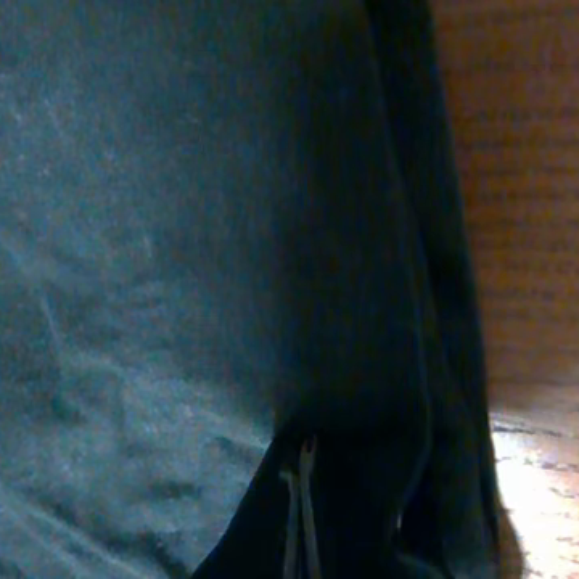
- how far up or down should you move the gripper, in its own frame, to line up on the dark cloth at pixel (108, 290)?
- Up: 2.9 cm.
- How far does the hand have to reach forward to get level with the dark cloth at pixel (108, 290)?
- About 1.8 cm.
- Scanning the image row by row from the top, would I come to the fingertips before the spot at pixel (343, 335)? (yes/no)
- No.
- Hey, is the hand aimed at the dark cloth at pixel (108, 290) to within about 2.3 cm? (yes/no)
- No.
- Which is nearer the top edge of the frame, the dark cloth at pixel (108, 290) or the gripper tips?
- The dark cloth at pixel (108, 290).
